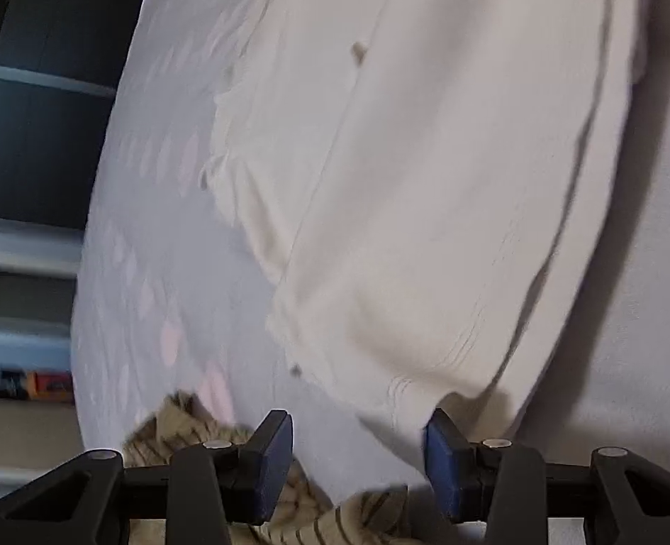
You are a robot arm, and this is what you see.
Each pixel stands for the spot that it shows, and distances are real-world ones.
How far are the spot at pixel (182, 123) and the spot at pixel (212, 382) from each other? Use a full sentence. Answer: From the spot at pixel (182, 123) to the spot at pixel (212, 382) it is 0.347 meters.
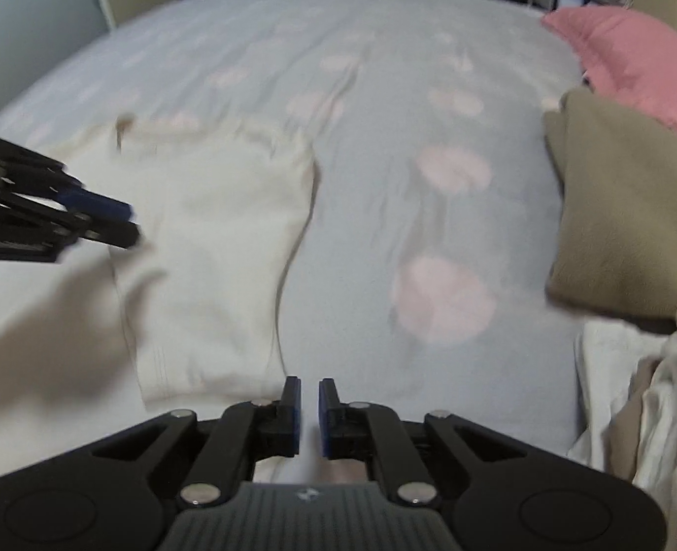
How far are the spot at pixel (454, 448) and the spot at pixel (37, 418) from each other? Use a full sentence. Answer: From the spot at pixel (454, 448) to the spot at pixel (37, 418) it is 0.271 meters.
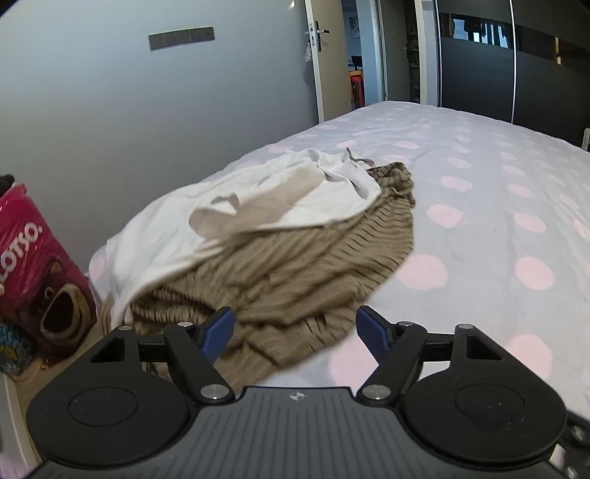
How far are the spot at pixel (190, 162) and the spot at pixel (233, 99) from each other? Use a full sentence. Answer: From the spot at pixel (190, 162) to the spot at pixel (233, 99) it is 0.464 meters.
